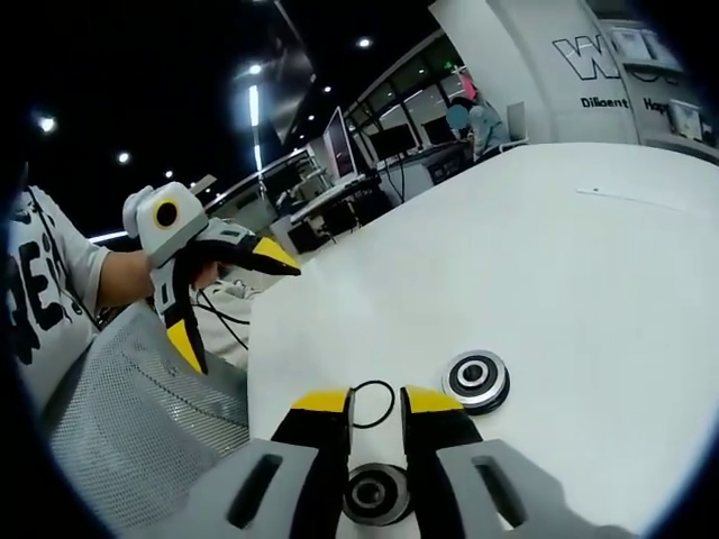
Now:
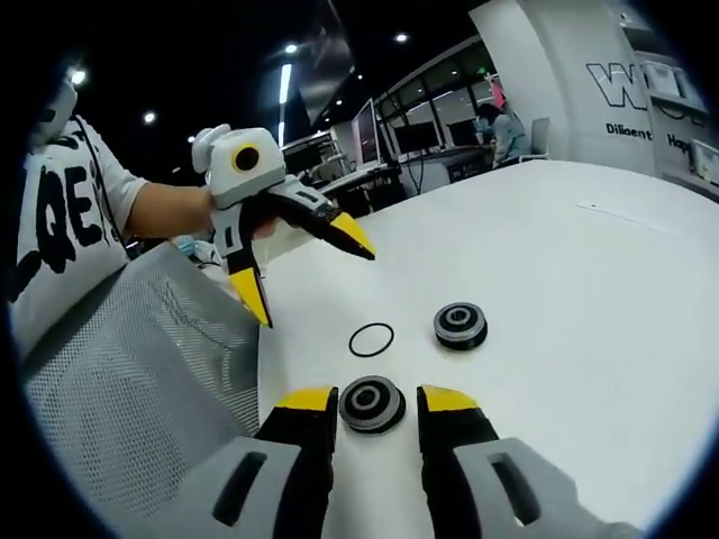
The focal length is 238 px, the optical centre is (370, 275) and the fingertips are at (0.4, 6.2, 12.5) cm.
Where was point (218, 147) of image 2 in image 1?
[141, 210]
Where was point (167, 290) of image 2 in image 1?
[140, 359]
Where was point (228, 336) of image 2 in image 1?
[214, 399]
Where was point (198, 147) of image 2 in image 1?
[126, 214]
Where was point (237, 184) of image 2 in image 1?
[165, 241]
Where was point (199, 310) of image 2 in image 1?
[177, 376]
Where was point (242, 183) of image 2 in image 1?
[169, 239]
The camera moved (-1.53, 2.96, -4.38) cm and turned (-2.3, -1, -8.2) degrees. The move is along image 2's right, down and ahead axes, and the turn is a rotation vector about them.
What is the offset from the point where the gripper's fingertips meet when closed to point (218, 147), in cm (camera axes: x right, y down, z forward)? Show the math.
Same point in image 1: (141, 210)
Lens distortion: too large to triangulate
Estimated depth ≈ 14.9 cm
Right of the camera ≈ -12.9 cm
Down from the camera ≈ -10.9 cm
From the fingertips = (right, down, depth) − fingertips = (-12.9, -10.9, 14.9) − (0.4, 6.2, 12.5) = (-13.3, -17.1, 2.4) cm
Is that point where the fingertips would close? no
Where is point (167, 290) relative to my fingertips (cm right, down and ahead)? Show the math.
Same point in image 1: (140, 359)
Lens distortion: too large to triangulate
Estimated depth ≈ 20.2 cm
Right of the camera ≈ -23.7 cm
Down from the camera ≈ 1.7 cm
From the fingertips = (right, down, depth) − fingertips = (-23.7, 1.7, 20.2) − (0.4, 6.2, 12.5) = (-24.1, -4.5, 7.7) cm
Is that point where the fingertips would close? no
